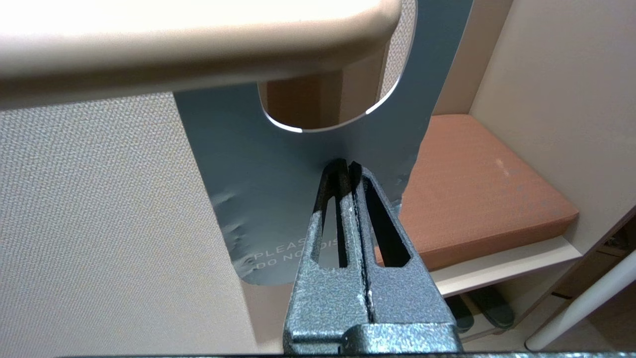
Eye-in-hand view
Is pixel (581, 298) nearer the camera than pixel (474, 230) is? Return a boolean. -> false
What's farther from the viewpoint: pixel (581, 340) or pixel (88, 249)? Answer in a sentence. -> Pixel (581, 340) is farther.
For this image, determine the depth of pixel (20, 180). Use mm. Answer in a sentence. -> It's about 148 mm away.
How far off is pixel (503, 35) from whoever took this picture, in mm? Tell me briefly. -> Roughly 866 mm.
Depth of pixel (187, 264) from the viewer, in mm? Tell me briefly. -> 221 mm.
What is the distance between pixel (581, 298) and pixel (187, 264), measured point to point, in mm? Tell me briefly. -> Around 992 mm, point to point.
